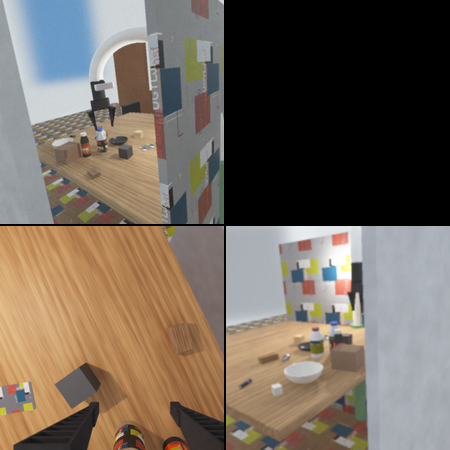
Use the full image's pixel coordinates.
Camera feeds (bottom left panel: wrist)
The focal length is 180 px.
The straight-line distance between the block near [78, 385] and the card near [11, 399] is 0.16 m.
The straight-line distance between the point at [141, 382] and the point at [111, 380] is 0.06 m.
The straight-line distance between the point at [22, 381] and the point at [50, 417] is 0.09 m.
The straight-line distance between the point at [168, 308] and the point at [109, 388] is 0.18 m.
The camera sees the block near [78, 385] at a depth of 0.29 m.
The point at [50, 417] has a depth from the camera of 0.35 m.
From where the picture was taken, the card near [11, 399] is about 0.36 m away.
